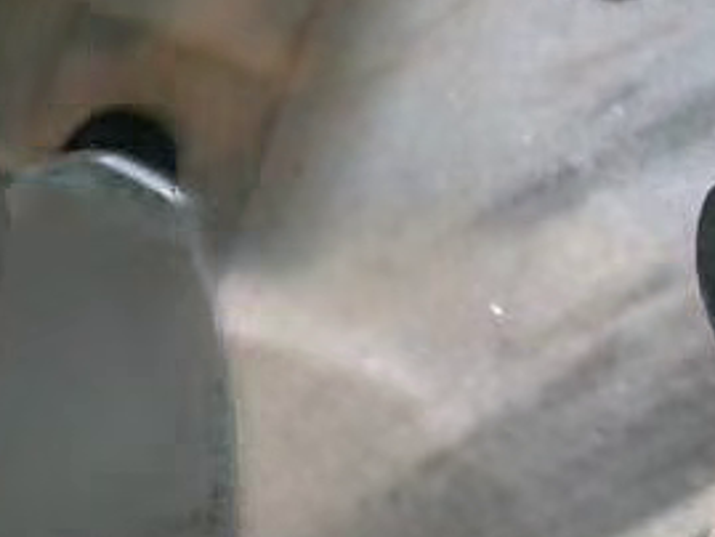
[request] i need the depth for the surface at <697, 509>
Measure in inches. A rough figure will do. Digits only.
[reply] 27
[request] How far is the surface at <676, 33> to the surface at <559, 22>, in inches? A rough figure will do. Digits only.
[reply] 3
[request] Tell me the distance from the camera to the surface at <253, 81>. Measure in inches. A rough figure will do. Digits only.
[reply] 24
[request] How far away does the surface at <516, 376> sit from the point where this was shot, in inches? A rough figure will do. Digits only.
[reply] 26
